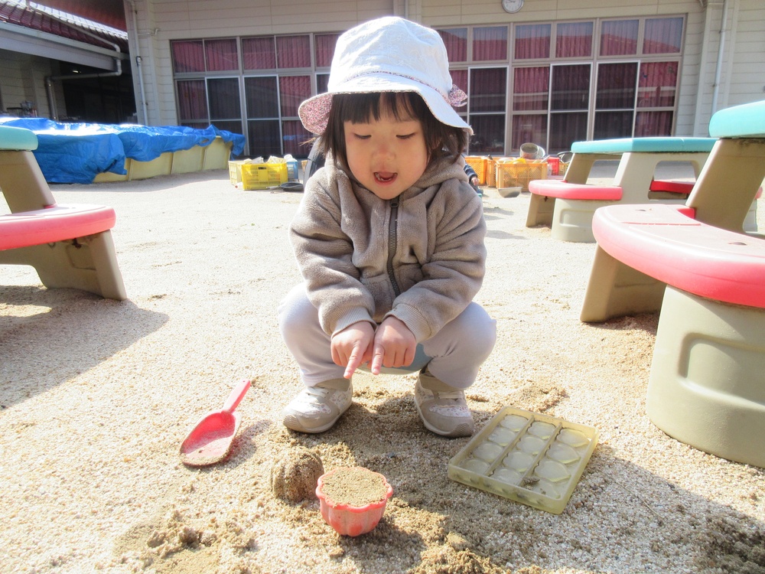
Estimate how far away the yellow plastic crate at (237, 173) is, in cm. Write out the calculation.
Edge pixels: (234, 160), (234, 185)
Actual span ≈ 36.0 cm
Apparent span = 185 − 160 = 25 px
Focal length ≈ 540 px
Distance from the camera = focal length × actual span ÷ apparent span = 540 × 36.0 ÷ 25 = 777.6 cm
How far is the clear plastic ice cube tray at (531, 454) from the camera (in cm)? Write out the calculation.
Edge pixels: (451, 458), (570, 498)
Actual span ≈ 28.3 cm
Apparent span = √((570 − 451)² + (498 − 458)²) = 126 px
Distance from the camera = focal length × actual span ÷ apparent span = 540 × 28.3 ÷ 126 = 121.3 cm
